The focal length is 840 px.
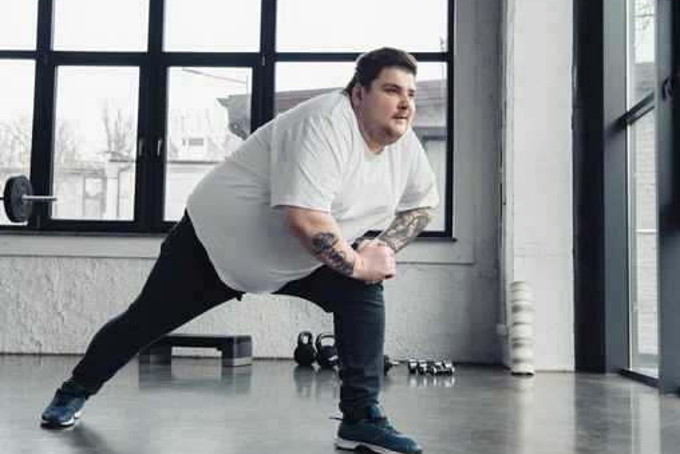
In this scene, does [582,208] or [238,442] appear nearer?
[238,442]

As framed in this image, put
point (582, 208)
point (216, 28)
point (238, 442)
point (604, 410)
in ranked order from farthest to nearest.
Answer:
point (216, 28)
point (582, 208)
point (604, 410)
point (238, 442)

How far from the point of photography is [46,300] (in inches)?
209

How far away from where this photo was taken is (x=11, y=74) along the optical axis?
5.55 m

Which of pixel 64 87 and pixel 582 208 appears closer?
pixel 582 208

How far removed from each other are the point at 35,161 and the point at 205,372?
6.85 feet

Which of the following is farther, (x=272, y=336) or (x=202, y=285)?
(x=272, y=336)

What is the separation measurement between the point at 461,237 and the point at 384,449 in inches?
126

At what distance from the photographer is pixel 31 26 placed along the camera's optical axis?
557 cm

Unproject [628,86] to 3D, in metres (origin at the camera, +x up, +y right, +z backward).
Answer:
(0.74, 1.53, -4.47)

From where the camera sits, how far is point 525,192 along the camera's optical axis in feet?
15.5

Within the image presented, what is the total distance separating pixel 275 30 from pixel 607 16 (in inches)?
81.6

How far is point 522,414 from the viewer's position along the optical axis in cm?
292

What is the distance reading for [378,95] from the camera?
2.13 m

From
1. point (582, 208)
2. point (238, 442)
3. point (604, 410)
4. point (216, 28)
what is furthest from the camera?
point (216, 28)

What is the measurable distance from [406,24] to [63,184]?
245cm

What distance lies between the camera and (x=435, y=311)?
17.0 ft

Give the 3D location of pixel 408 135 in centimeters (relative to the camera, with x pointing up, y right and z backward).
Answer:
(25, 19, -232)

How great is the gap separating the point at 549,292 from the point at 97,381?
2.87m

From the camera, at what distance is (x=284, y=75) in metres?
5.46

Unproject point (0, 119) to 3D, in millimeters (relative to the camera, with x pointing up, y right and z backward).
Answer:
(706, -2237, -5551)

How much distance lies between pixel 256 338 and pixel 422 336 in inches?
40.4

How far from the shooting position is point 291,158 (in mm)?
2041
